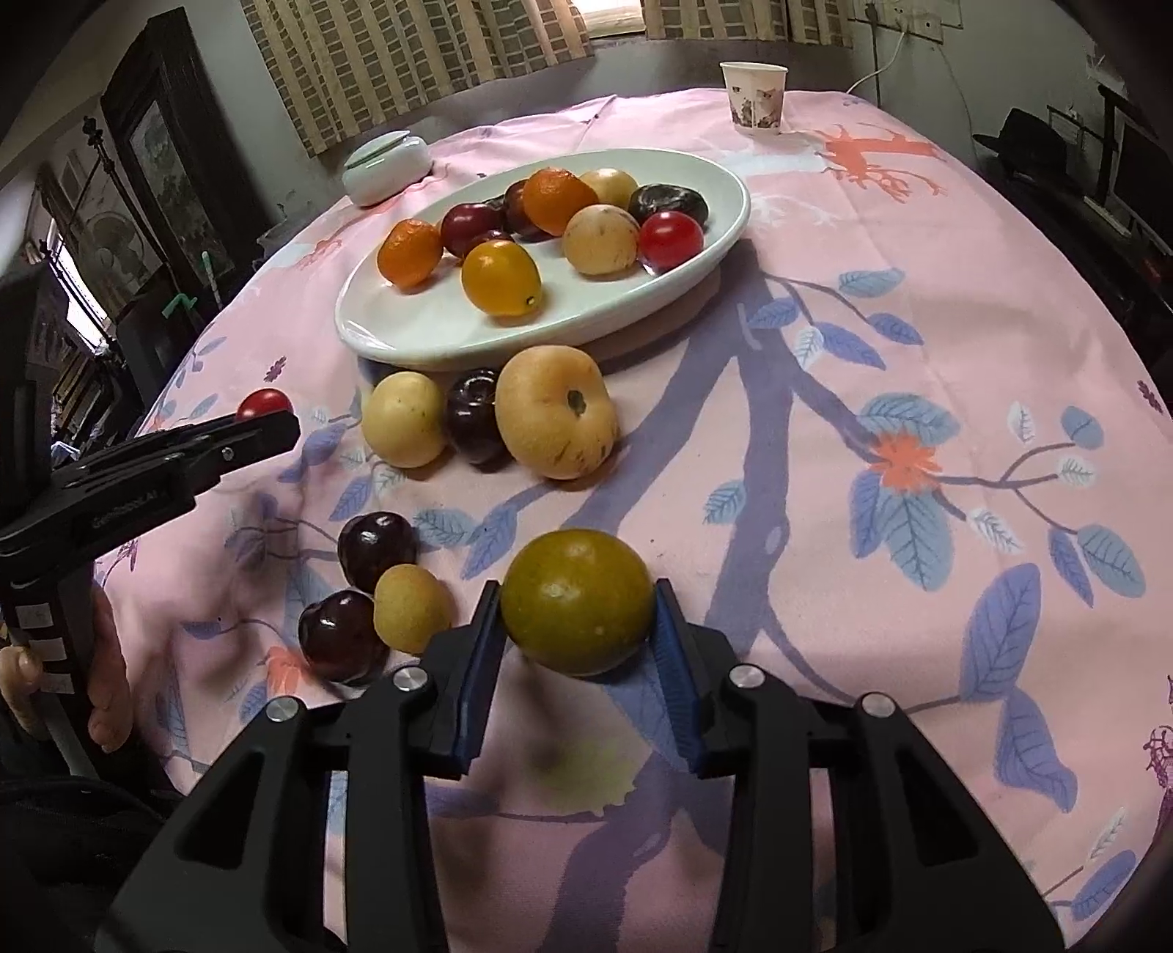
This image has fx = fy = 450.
[request] Trimming the picture strip by strip from its top, does the white jar located at x=393, y=160 survive longer than the yellow fruit located at x=576, y=594?
[reply] no
[request] Would moving the gripper leftward in the image take it from the white jar located at x=393, y=160 toward the yellow fruit located at x=576, y=594?
[reply] no
[request] With x increasing rightward in the image, would sorting the list [the yellow fruit located at x=576, y=594, the white jar located at x=393, y=160] by ascending x leave it unchanged?
[reply] no
